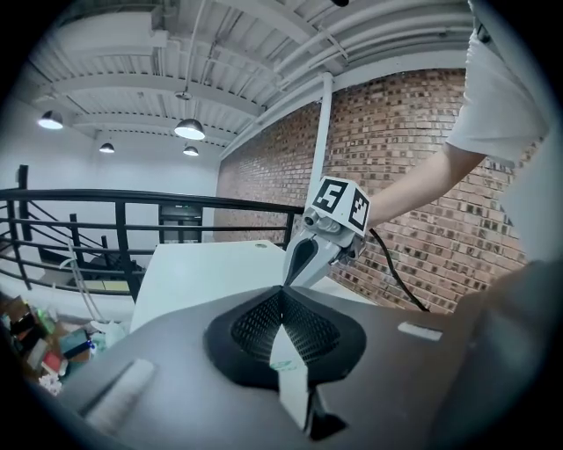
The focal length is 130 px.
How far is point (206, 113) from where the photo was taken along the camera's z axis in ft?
8.65

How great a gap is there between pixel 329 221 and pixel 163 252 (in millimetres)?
621

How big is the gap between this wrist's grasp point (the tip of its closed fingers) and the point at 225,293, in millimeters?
314

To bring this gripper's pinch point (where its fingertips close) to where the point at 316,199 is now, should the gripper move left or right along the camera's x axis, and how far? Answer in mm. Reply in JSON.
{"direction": "right", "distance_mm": 51}

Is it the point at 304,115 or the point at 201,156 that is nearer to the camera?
the point at 304,115

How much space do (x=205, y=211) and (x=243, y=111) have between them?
15.941 feet

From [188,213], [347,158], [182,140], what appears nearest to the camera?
[347,158]

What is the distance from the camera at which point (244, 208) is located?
106.6 centimetres

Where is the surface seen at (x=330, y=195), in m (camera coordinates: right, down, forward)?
(0.077, -0.042, 0.197)

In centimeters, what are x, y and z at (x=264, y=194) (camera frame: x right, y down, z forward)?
(-28.0, -47.4, 220.5)

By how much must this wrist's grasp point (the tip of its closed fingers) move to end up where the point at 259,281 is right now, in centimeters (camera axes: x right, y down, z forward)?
(-8.1, 14.5, 31.1)

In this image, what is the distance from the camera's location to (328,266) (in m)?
0.19

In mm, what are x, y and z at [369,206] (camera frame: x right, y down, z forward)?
(146, -27, 196)

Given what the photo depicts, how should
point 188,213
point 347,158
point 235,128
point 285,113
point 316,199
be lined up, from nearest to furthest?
point 316,199 < point 347,158 < point 285,113 < point 235,128 < point 188,213

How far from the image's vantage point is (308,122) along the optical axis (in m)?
1.43

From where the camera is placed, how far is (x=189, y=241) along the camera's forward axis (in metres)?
5.63

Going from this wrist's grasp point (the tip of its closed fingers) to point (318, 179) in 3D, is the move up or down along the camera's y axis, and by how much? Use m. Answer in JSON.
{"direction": "up", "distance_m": 0.448}

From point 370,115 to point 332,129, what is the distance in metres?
0.42

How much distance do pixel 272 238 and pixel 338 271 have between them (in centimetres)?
108.6

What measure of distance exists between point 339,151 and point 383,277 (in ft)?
3.78

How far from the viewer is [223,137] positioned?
376.4cm

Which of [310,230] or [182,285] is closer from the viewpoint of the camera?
[310,230]

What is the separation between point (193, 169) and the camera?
454.4 cm

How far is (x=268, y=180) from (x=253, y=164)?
78.2 cm

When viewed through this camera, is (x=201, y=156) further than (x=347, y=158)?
Yes

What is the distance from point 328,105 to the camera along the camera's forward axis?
1.01 m

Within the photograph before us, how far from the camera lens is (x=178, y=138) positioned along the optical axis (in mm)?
3829
